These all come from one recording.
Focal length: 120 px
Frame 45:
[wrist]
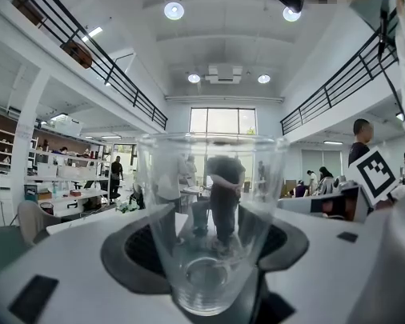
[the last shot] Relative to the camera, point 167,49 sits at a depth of 12.4 feet.
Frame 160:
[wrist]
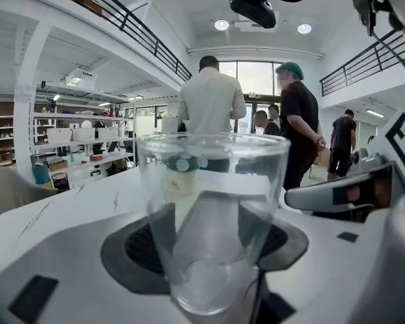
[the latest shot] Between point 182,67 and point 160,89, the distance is 4.4 feet.
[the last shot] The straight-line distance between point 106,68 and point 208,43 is 14.7 feet.
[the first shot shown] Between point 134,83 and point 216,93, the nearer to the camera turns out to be point 134,83.
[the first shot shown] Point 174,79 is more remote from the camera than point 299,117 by 5.1 feet.
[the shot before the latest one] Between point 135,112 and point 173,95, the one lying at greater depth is point 173,95.
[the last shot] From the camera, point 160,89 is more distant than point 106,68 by 6.4 feet.
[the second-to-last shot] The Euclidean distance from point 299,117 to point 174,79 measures 20.9 feet.
